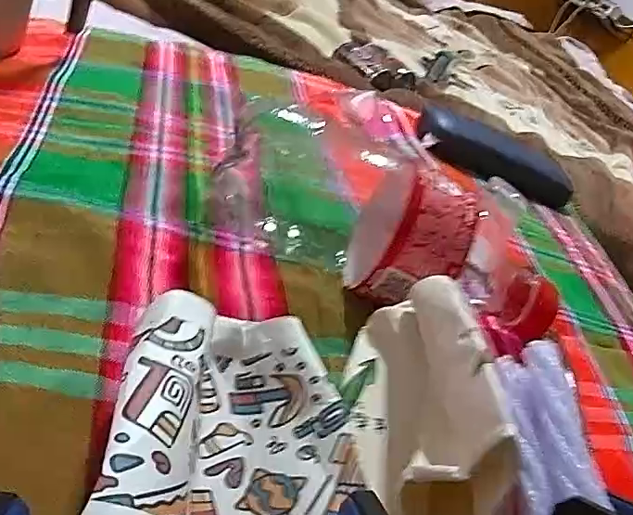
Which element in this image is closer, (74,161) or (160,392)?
(160,392)

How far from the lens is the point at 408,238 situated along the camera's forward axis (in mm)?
204

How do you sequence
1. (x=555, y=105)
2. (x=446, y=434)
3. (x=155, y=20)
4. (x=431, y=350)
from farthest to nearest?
(x=555, y=105) → (x=155, y=20) → (x=431, y=350) → (x=446, y=434)

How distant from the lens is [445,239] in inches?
8.12

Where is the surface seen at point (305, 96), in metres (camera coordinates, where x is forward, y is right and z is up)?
(0.395, -0.004, 0.113)

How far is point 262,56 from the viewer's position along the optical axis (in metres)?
0.594

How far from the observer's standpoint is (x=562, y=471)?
16.5 cm

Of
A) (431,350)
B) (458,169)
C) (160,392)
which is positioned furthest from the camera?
(458,169)

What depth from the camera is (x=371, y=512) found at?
0.334 feet

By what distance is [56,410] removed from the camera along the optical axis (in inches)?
5.46

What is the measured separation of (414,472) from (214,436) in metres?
0.054

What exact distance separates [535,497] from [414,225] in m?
0.101

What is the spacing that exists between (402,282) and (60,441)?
0.131 meters

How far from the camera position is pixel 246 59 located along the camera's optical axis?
415 mm

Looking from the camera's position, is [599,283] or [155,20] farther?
[155,20]

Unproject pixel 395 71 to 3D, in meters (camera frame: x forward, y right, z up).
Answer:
(0.768, 0.118, 0.259)

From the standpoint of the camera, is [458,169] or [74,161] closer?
[74,161]

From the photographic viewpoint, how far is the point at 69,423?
13.8 centimetres

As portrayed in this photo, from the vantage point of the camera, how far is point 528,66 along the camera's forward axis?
5.142ft

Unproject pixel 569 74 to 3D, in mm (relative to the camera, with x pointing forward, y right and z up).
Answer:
(1572, 793, 573)

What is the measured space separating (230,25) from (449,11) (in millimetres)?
1470

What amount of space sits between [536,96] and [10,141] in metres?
1.271

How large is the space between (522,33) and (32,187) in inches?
77.92
